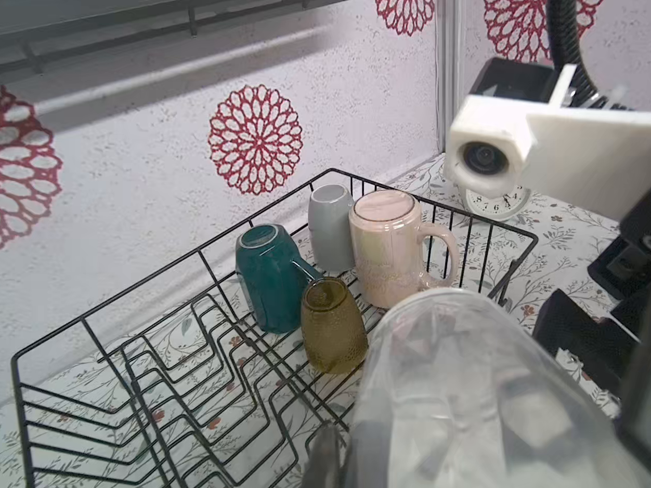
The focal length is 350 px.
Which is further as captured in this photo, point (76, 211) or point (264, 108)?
point (264, 108)

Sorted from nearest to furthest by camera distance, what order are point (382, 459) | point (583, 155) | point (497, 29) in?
point (382, 459)
point (583, 155)
point (497, 29)

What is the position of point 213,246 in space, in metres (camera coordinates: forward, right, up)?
(0.600, -0.182, -0.005)

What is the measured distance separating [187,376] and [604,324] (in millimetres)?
443

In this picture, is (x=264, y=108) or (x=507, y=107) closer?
(x=507, y=107)

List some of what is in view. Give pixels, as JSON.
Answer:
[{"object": "dish rack", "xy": [24, 372]}, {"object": "clear glass", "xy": [464, 424]}]

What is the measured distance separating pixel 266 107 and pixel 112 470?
48.4 cm

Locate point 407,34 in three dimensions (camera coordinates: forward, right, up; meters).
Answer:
(0.677, 0.164, 0.386)

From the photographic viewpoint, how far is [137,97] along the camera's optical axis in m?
0.477

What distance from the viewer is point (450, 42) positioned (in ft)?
2.332

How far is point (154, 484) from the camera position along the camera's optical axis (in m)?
0.357

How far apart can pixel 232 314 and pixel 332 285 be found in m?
0.205

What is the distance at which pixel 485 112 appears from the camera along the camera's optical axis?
13.1cm

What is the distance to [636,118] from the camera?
0.336 feet

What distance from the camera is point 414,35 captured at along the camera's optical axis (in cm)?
68.7

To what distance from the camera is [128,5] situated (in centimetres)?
37.3

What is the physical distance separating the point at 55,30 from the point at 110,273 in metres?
0.295

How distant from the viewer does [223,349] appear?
18.60 inches
